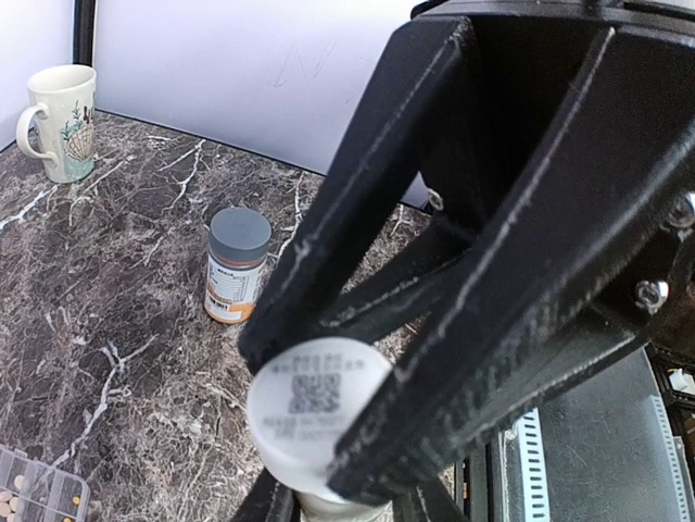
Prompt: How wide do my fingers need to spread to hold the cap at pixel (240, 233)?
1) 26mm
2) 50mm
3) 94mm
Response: 2

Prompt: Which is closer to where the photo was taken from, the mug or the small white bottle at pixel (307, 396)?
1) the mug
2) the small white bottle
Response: 2

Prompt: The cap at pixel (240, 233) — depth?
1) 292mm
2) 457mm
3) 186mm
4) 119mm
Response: 1

